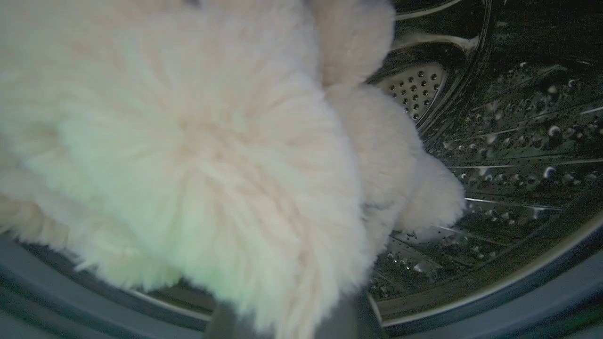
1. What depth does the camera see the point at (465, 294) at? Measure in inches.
5.3in
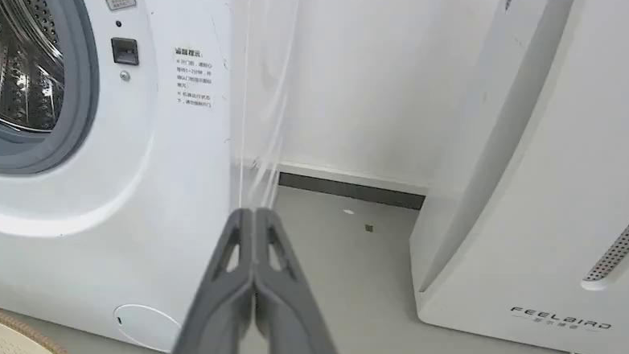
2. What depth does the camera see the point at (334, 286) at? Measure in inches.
30.4in
